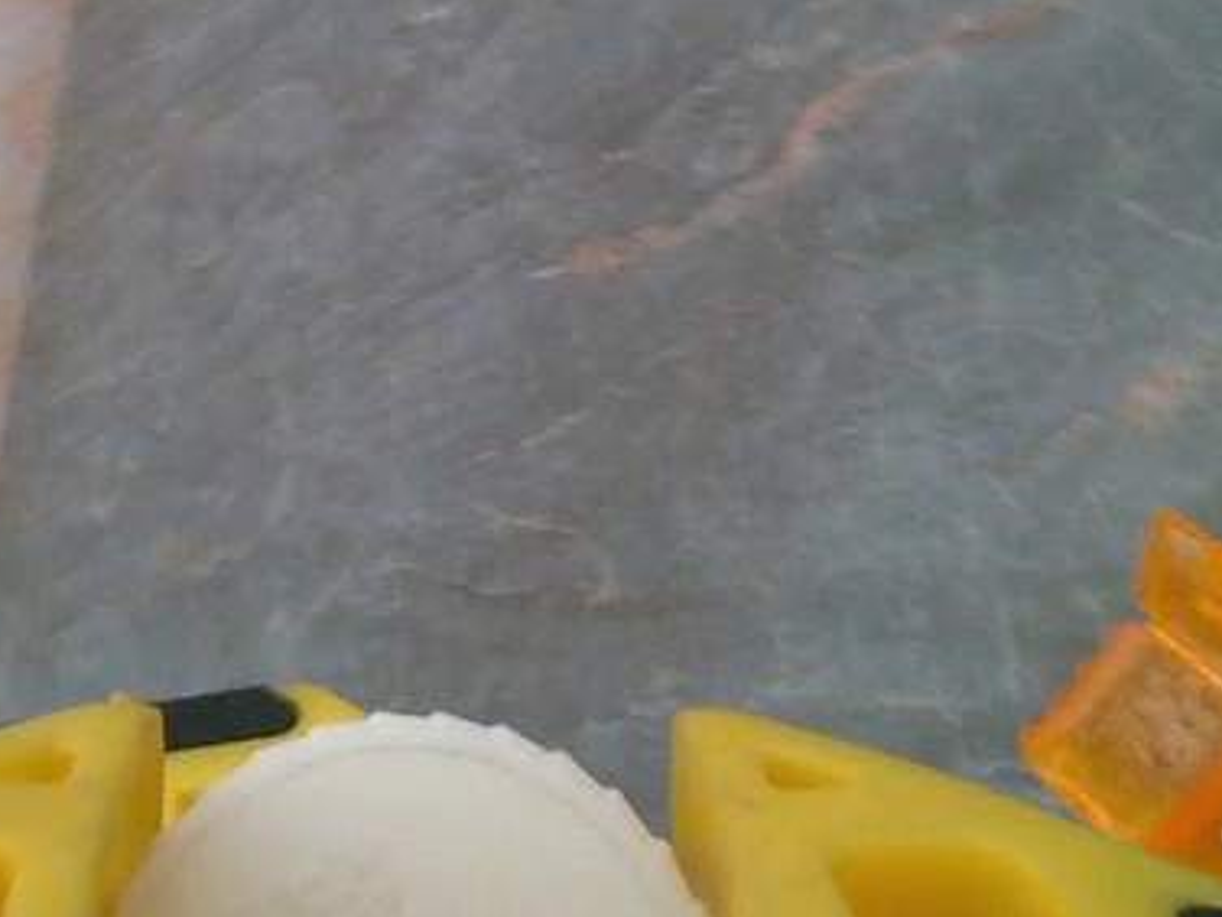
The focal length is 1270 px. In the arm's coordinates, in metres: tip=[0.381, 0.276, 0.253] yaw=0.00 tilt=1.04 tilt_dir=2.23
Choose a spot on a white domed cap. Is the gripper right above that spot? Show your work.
White domed cap: pixel (404, 899)
Going straight down, the gripper lands at: (434, 766)
Gap right in the picture ≈ 0.011 m, ignoring height (the point only appears left of the landing spot because of the viewpoint)
Gap up in the picture ≈ -0.006 m
Picture right, in the arm's axes = (cos(yaw), sin(yaw)) = (cos(0.00), sin(0.00)) = (1.000, 0.000)
Picture up, in the arm's axes = (-sin(yaw), cos(yaw)) = (0.000, 1.000)
Move = gap right · picture right + gap up · picture up = 0.011 · (1.000, 0.000) + (-0.006) · (0.000, 1.000) = (0.011, -0.006) m
Target = tip + move = (0.381, 0.276) + (0.011, -0.006) = (0.392, 0.270) m
Distance to move = √(0.011² + (-0.006)²) = 0.013 m
Lined up (within 0.02 m)? 0.013 < 0.02, so yes
